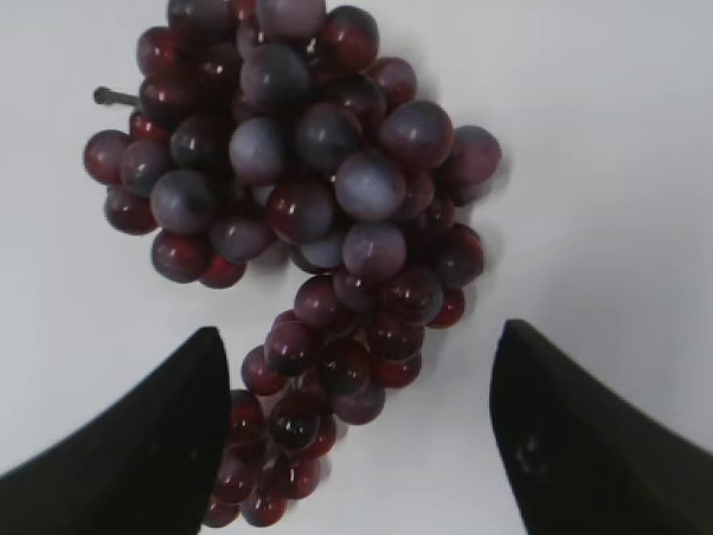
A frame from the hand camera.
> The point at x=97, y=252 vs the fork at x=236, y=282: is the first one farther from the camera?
No fork visible.
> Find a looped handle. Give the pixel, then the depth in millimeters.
Looped handle not found.
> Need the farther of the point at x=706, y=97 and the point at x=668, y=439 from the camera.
point at x=706, y=97
